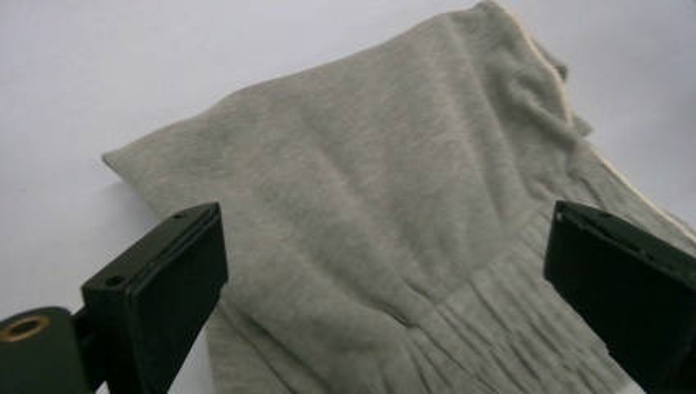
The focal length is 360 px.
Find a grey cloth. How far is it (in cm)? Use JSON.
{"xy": [388, 163], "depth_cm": 16.7}
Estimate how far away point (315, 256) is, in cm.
13.9
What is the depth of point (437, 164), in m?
0.157
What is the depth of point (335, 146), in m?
0.173
